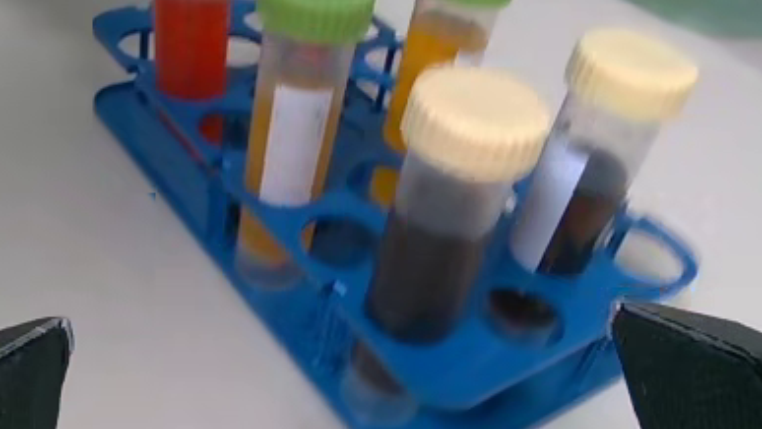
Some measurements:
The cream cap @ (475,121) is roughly 3.3 centimetres across.
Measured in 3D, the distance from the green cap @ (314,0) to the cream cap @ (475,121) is 6.6 centimetres.
